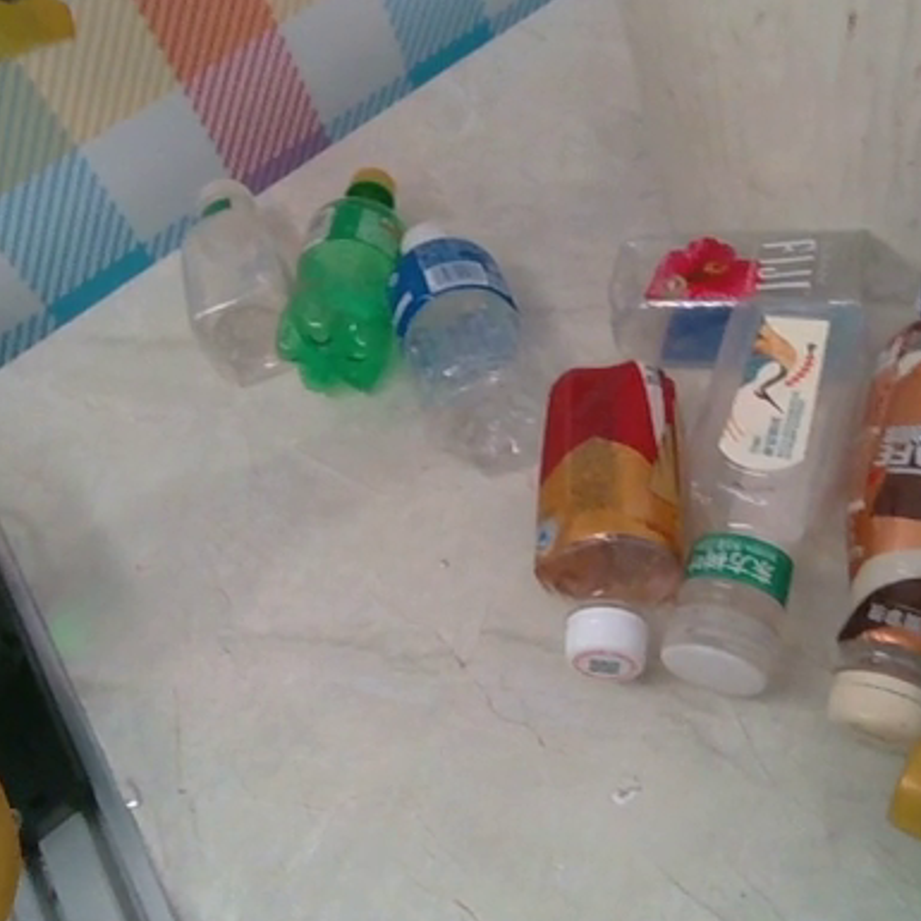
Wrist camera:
**How far would the fingers have to move in a straight line to touch the green bottle located at (333, 331) in millimeters?**
421 mm

